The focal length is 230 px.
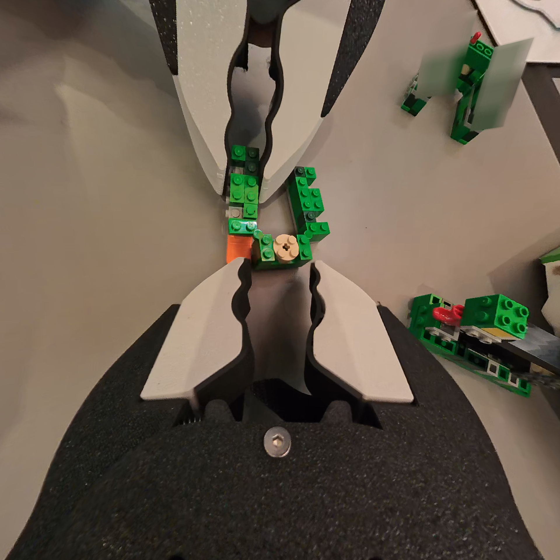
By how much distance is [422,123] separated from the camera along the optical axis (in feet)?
0.688

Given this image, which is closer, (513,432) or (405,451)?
(405,451)

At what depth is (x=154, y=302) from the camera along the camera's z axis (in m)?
0.137

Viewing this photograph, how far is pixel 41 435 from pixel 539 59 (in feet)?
1.747

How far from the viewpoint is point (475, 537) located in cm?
3.8

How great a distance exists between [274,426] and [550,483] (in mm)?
235

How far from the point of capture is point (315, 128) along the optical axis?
0.120m

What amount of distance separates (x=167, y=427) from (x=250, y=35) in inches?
7.48

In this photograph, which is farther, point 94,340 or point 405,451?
point 94,340

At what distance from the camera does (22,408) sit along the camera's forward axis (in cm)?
11.5

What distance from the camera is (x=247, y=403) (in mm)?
134

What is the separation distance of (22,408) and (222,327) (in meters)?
0.120

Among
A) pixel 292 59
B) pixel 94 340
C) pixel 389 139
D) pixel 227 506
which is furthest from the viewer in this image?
pixel 389 139

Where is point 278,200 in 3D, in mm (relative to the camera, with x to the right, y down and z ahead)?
(-1, -56, 166)

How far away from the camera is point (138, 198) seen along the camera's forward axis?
0.148 m

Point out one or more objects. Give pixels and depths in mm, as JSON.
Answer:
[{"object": "white board", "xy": [515, 18], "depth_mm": 267}, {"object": "free leg", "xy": [309, 200], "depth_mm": 151}]

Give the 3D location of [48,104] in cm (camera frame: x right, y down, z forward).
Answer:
(-14.7, -11.2, 14.9)

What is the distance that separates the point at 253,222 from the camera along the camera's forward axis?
133 millimetres
